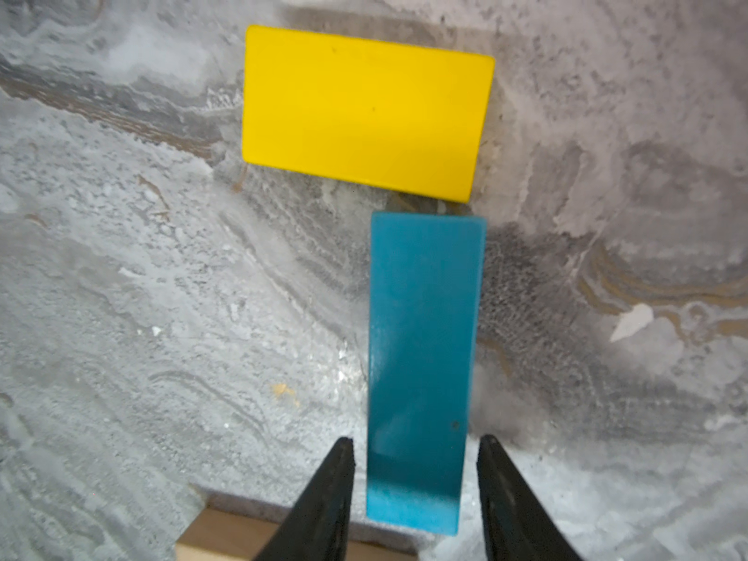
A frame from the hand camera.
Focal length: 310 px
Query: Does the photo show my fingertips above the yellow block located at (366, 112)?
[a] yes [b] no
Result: [b]
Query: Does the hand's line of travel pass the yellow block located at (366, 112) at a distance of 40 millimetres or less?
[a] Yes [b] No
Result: [b]
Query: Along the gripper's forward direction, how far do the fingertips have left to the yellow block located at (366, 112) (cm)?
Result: 2.0 centimetres.
